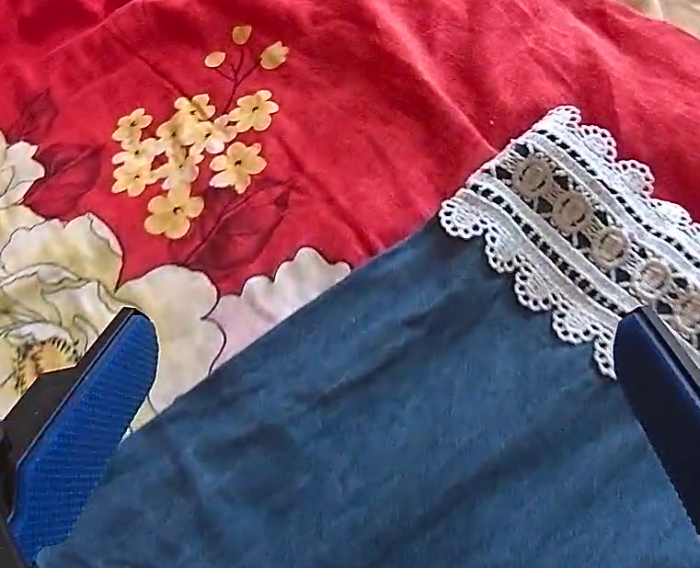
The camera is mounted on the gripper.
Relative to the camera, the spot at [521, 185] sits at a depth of 7.7 inches.
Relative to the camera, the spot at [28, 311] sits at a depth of 9.7 inches.
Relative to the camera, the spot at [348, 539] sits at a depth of 6.7 inches.
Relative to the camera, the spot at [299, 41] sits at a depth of 11.0 inches.
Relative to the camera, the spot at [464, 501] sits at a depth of 6.7 inches.
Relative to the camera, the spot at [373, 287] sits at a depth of 7.8 inches.
